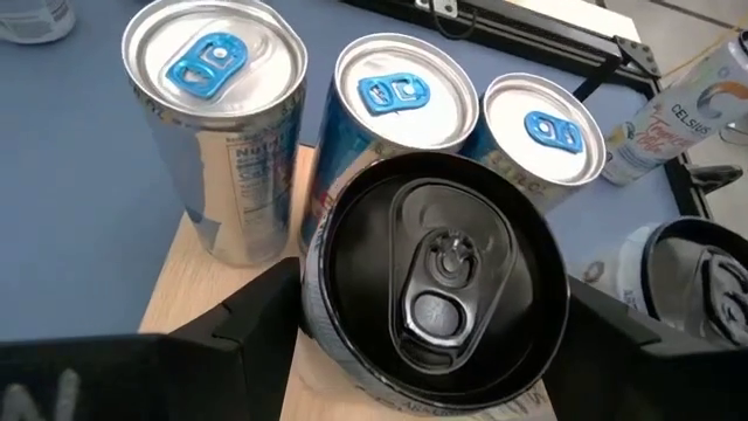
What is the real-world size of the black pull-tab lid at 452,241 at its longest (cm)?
4.1 centimetres

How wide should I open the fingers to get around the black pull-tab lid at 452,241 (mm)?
26 millimetres

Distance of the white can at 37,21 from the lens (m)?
0.277 metres

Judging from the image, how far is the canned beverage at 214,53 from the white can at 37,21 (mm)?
276 millimetres

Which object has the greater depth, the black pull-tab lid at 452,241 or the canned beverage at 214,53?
The canned beverage

